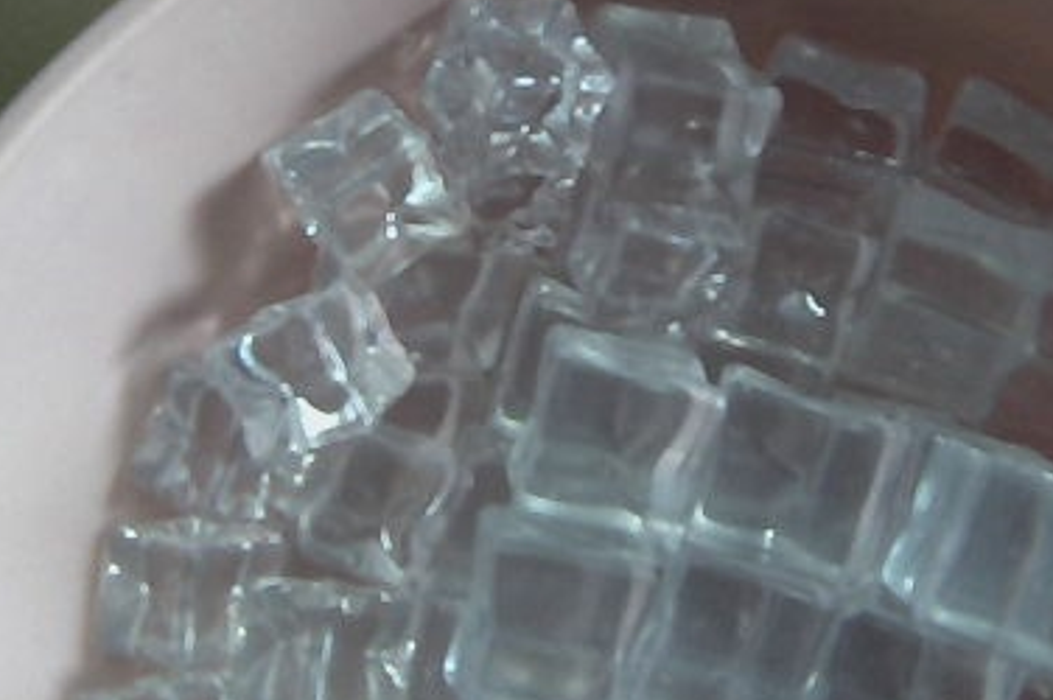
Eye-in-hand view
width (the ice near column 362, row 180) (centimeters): 2.0
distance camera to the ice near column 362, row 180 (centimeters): 17.6
